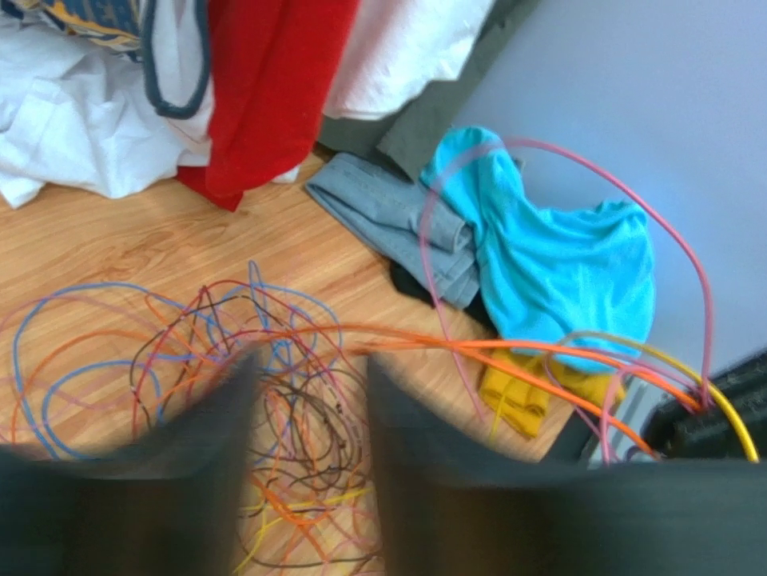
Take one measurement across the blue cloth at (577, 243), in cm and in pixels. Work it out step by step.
Physical size ≈ 17.6 cm
Endpoints: (474, 245), (650, 243)
Size in pixels = √((650 - 474)² + (245 - 243)²) = 176 px
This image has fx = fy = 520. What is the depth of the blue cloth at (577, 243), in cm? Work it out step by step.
Depth = focal length · physical size / size in pixels = 520 · 17.6 / 176 = 52.0 cm
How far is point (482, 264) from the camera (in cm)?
55.8
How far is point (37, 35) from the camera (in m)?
0.440
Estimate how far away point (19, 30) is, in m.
0.438
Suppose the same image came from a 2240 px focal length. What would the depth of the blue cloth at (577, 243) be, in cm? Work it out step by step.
Depth = focal length · physical size / size in pixels = 2240 · 17.6 / 176 = 224.0 cm
